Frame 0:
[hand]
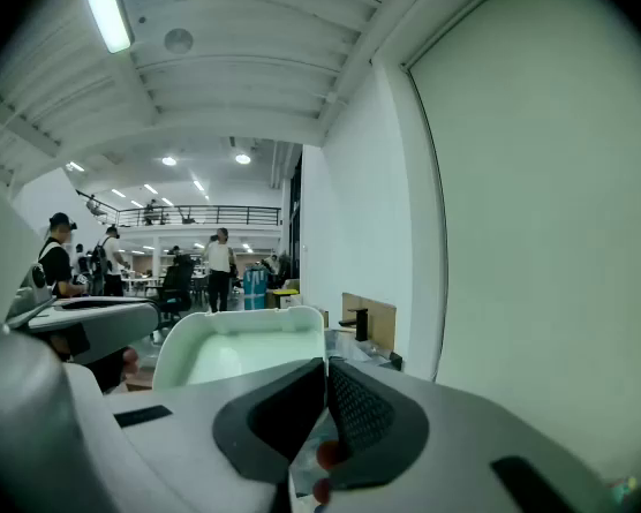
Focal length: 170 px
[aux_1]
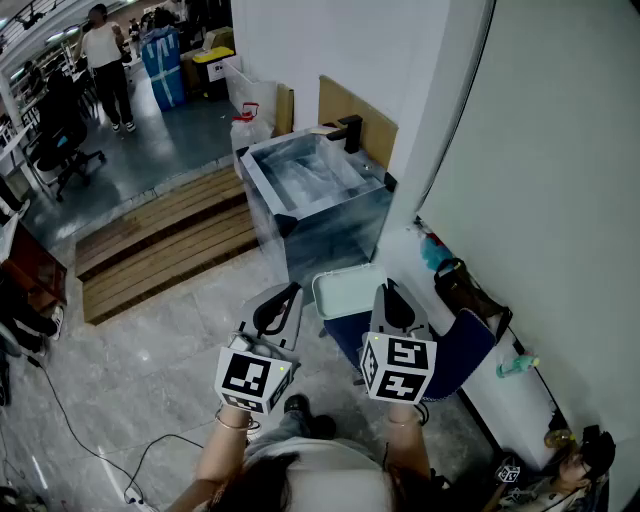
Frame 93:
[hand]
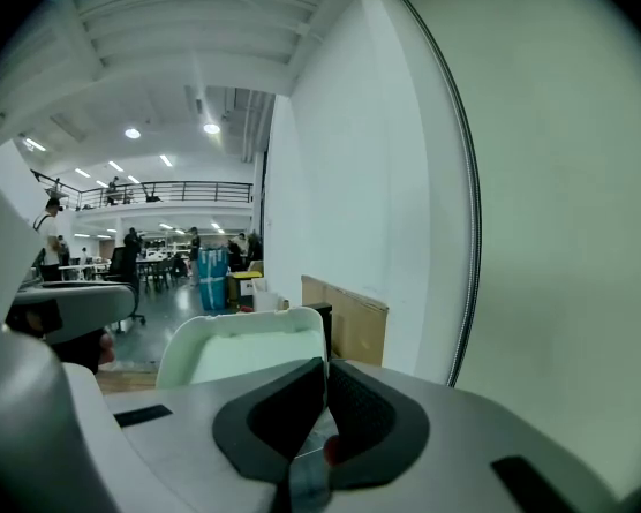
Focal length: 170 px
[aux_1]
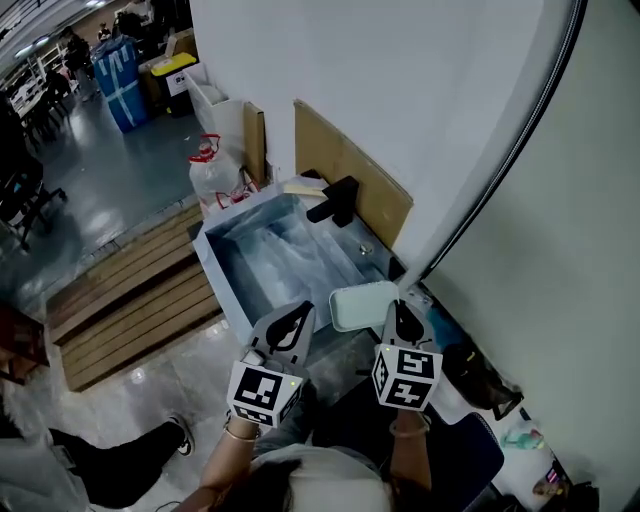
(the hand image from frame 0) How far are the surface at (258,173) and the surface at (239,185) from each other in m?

0.92

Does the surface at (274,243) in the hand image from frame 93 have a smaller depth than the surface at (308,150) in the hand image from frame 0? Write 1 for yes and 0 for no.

1

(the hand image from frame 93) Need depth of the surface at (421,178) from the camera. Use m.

0.28

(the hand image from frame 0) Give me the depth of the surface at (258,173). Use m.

6.67

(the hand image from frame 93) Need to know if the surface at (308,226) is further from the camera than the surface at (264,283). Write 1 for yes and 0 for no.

0

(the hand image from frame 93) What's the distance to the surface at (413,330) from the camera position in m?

0.29

